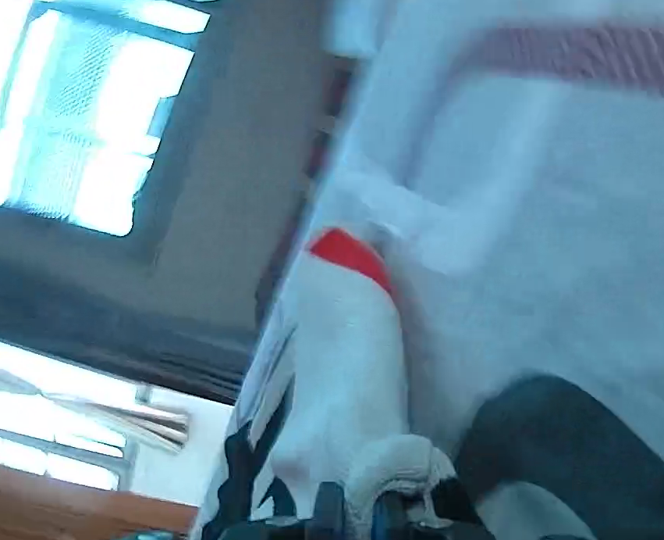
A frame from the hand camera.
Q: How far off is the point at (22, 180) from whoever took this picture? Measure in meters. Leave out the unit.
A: 1.75
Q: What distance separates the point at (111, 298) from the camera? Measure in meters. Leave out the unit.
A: 1.82
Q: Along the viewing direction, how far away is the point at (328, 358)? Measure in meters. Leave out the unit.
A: 0.18
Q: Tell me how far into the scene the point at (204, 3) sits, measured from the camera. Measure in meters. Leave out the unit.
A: 1.64
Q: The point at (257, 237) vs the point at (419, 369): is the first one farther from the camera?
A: yes
